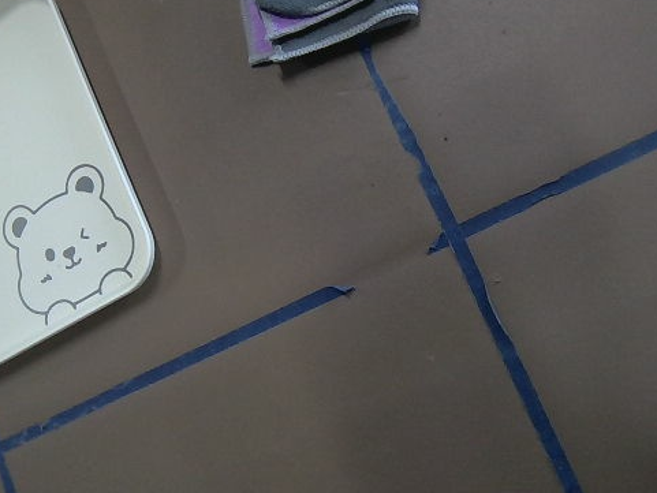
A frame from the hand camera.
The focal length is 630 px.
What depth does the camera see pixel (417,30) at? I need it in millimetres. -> 409
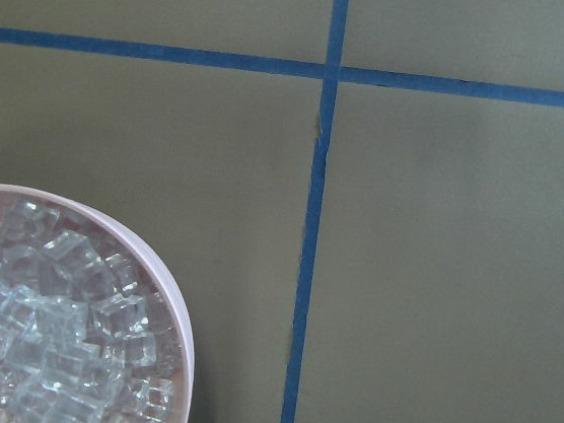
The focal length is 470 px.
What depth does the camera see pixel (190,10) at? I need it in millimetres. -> 324
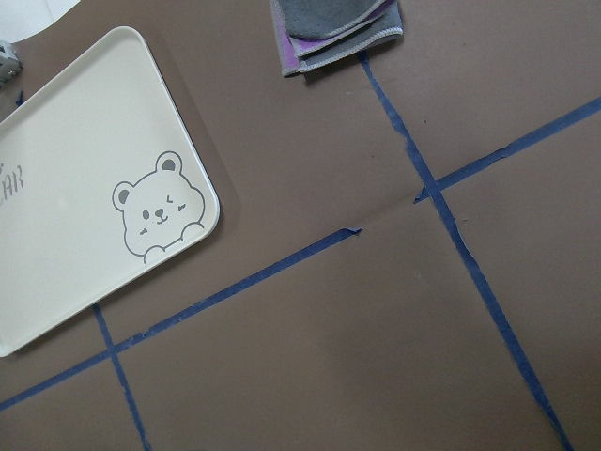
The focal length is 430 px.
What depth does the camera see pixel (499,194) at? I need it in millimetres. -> 367
